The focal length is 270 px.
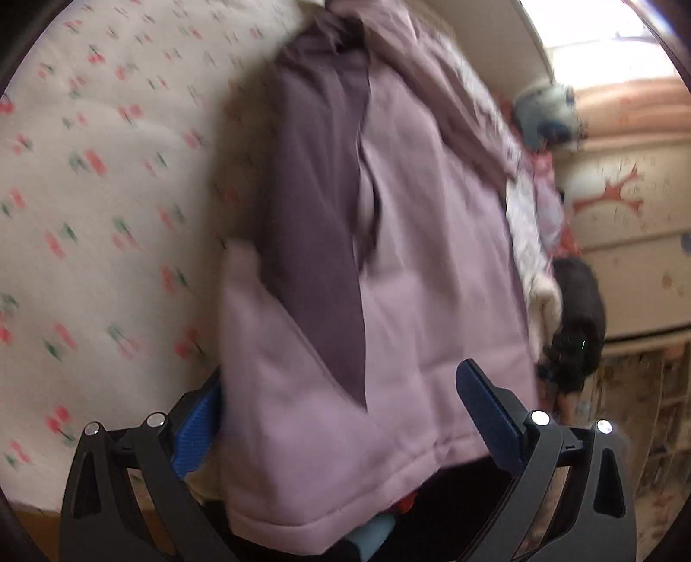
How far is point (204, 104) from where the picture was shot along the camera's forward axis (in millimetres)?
117

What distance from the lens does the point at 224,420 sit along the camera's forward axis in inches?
3.23

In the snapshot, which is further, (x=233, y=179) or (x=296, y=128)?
(x=233, y=179)

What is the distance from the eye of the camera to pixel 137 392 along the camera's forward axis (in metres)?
0.082

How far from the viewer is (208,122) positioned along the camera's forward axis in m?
0.121

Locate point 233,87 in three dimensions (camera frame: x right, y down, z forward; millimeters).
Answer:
(-77, -138, 132)

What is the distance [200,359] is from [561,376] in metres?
0.585

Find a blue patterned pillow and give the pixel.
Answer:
(548, 113)

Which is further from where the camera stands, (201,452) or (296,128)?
(296,128)

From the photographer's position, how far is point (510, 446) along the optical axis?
6.1cm

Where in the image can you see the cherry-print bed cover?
(108, 195)

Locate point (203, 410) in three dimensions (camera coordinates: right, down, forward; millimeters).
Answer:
(-48, 42, 75)

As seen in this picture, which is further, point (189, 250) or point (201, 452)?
point (189, 250)

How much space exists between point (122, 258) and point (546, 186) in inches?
53.39

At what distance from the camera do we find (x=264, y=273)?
0.091m

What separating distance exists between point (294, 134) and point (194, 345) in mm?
105

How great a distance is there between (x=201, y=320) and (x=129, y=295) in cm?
3.7

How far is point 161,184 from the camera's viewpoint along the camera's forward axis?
0.331ft

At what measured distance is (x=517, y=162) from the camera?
85.3 cm
